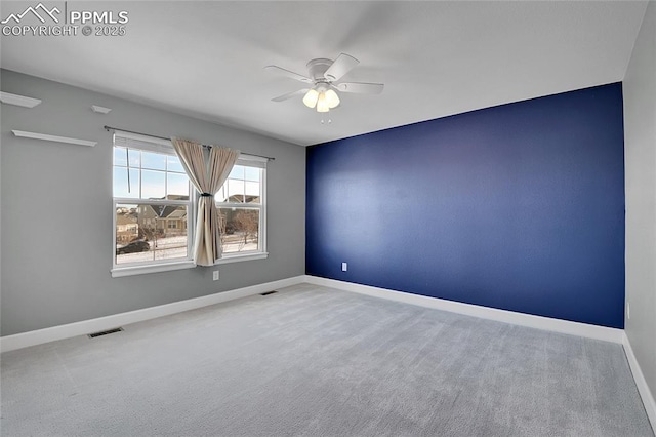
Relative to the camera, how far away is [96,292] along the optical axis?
10.7 ft

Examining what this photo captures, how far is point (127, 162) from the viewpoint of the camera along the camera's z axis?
11.6 ft

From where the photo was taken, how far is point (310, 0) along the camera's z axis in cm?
187

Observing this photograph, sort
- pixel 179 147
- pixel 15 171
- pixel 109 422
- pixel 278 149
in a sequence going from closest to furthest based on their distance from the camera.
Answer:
1. pixel 109 422
2. pixel 15 171
3. pixel 179 147
4. pixel 278 149

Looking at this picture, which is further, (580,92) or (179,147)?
(179,147)

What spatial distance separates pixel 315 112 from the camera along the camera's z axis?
3832 millimetres

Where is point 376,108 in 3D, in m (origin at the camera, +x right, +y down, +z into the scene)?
(0.58, -1.32, 3.70)

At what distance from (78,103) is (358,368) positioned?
371 cm

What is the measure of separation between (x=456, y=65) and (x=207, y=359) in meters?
3.26

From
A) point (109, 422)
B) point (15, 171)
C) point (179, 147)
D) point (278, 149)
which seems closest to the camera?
point (109, 422)

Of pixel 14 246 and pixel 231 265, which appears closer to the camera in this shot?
pixel 14 246

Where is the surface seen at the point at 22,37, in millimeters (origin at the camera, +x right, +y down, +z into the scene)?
(-2234, -1321, 2254)

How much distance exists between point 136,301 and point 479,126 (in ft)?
15.0

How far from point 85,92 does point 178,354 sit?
2.79 metres

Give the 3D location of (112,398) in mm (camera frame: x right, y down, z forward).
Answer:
(-1417, 1182, 2027)

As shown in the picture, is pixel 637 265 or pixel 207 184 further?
pixel 207 184

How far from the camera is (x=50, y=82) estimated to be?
2.96m

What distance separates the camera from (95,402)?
1.98 meters

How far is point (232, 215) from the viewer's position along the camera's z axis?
15.3ft

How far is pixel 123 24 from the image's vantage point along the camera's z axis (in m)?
2.11

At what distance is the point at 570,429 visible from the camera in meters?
1.77

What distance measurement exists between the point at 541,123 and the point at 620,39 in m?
1.20

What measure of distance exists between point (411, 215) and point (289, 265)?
229 cm
